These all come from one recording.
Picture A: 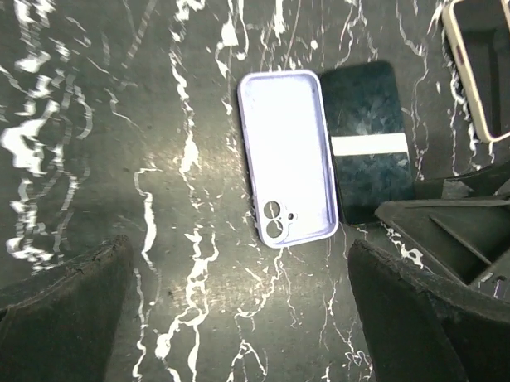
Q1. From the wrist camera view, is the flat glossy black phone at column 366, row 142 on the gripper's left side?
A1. No

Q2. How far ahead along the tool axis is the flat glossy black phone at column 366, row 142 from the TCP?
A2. 0.178 meters

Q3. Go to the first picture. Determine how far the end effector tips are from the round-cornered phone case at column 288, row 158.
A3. 0.185 meters

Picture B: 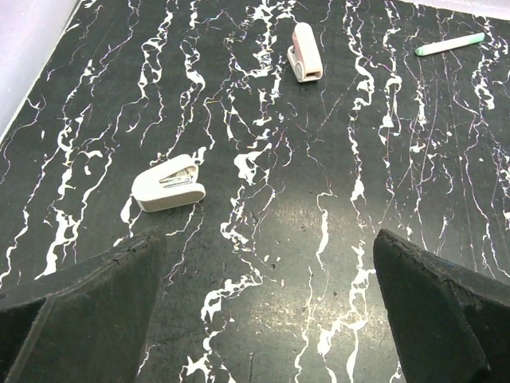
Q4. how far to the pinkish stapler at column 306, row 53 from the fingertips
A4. 0.326 meters

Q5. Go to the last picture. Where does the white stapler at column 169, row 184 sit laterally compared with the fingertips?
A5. Left: 0.099 meters

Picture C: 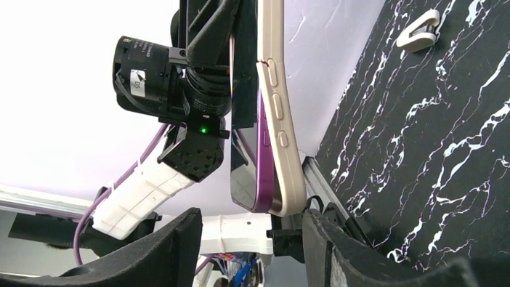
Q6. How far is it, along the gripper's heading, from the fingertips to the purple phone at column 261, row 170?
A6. 0.008 meters

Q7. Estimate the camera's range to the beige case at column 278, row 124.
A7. 0.135 meters

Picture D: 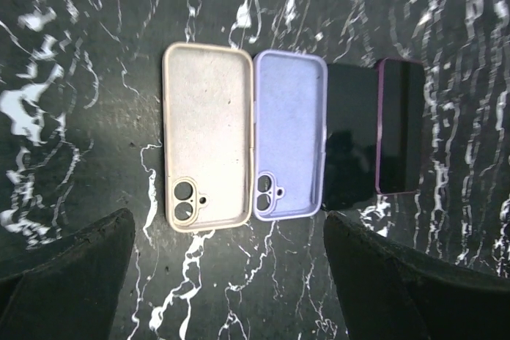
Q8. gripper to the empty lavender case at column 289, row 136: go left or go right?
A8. Right

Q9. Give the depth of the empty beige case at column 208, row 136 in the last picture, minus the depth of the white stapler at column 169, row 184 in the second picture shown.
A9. -0.063 meters

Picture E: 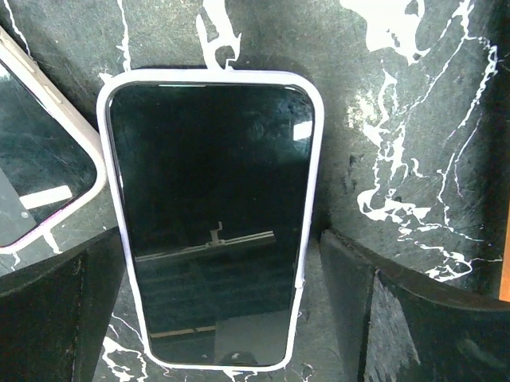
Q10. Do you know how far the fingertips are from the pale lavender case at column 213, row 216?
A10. 0.018 meters

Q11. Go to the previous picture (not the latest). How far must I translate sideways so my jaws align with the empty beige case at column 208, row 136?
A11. Left: 0.018 meters

